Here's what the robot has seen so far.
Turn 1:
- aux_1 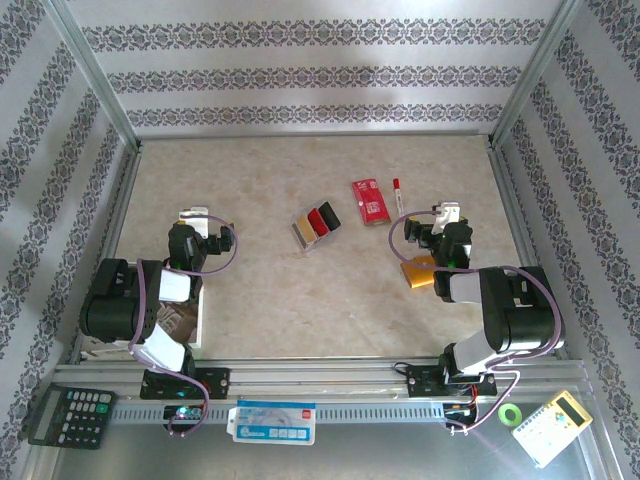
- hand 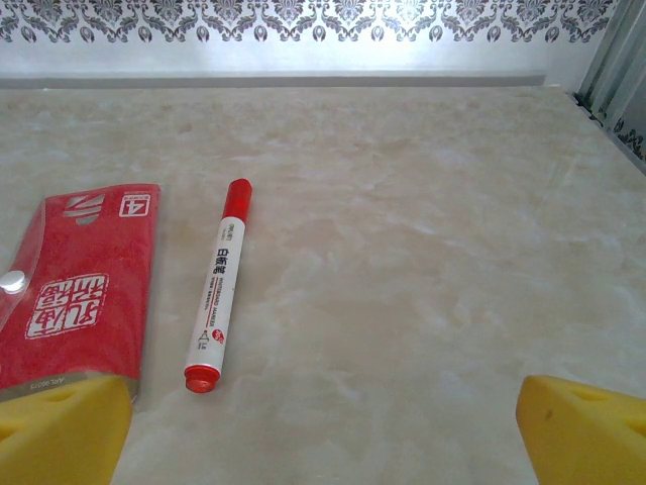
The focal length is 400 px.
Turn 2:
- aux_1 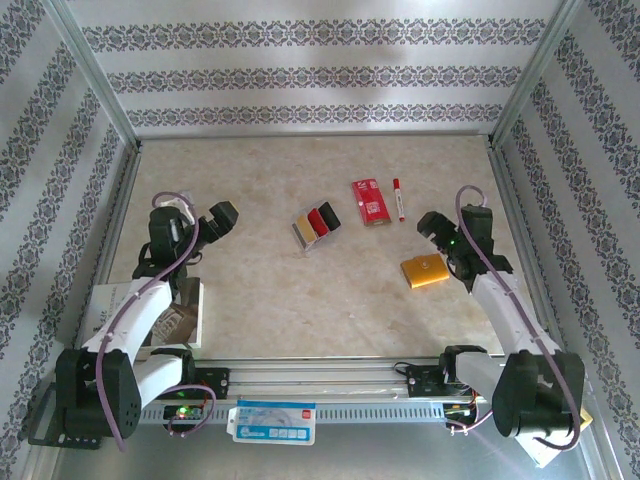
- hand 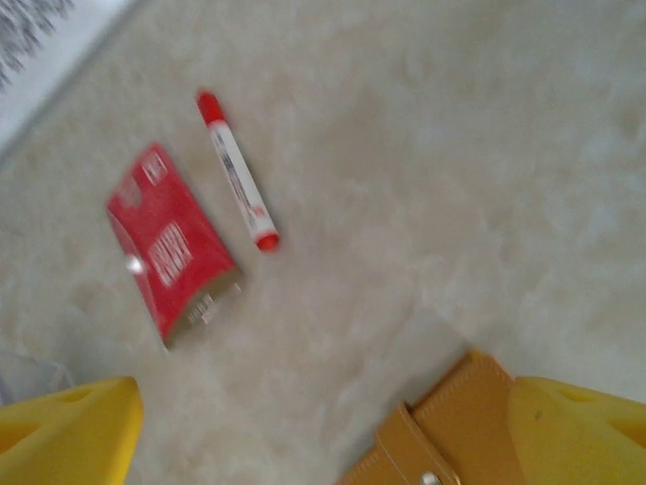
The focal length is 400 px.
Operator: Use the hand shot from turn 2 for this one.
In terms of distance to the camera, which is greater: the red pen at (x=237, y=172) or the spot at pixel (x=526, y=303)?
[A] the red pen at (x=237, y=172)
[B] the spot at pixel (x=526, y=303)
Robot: [A]
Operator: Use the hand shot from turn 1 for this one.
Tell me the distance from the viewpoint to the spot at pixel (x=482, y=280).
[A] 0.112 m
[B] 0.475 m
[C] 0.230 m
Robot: [C]
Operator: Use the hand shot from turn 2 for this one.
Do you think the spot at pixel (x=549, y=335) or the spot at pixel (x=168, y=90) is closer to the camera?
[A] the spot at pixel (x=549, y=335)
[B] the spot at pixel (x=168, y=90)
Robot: [A]
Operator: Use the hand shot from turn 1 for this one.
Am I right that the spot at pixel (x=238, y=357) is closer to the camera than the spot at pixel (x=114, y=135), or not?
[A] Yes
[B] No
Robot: [A]
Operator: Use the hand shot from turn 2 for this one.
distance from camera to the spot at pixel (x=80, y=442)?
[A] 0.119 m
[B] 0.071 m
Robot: [B]
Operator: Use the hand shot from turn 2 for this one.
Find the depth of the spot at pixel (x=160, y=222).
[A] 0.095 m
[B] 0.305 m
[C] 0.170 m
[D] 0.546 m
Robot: [B]
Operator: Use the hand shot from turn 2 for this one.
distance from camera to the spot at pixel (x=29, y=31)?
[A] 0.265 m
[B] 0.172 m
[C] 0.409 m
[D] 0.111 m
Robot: [C]
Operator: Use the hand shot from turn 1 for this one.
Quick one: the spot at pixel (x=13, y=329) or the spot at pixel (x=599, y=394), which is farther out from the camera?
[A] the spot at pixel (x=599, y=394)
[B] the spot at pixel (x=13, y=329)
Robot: [B]
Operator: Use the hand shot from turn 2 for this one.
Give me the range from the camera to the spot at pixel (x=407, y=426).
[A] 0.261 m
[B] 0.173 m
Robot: [B]
